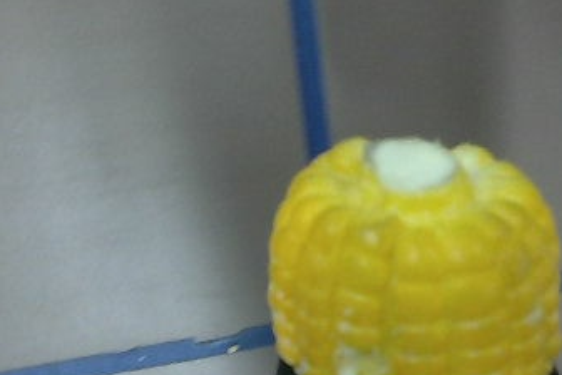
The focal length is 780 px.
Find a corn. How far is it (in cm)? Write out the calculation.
Pixel: (417, 251)
Edge pixels: (273, 321), (557, 321)
Span in the image = 557 - 273 = 284 px
Physical span ≈ 4.4 cm
Depth = focal length × physical span / span in the image = 780 × 4.4 / 284 = 12.1 cm
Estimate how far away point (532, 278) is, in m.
0.115
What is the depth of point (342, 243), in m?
0.114
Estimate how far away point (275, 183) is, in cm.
32.5
